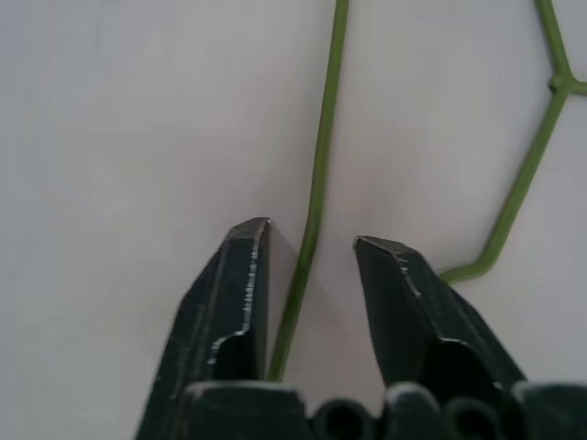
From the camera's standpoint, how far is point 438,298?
65mm

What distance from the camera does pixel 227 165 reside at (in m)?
0.11

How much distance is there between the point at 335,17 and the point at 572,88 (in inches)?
3.36

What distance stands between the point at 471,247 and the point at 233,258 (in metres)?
0.08

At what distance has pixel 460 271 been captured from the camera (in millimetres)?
110

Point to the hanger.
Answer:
[316, 183]

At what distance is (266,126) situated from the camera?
0.11 meters

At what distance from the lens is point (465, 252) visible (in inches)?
4.43

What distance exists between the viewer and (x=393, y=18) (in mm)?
114

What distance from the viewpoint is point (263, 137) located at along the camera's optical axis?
0.354 ft

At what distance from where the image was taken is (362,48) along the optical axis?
113mm

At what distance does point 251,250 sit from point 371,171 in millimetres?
53

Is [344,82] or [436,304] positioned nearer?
[436,304]

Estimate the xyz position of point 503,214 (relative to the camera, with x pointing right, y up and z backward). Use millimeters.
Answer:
(68, 1, -114)

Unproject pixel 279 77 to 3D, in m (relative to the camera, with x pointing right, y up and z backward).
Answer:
(-0.003, 0.043, -0.110)

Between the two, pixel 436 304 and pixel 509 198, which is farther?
pixel 509 198

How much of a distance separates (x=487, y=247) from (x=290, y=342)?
0.225 ft
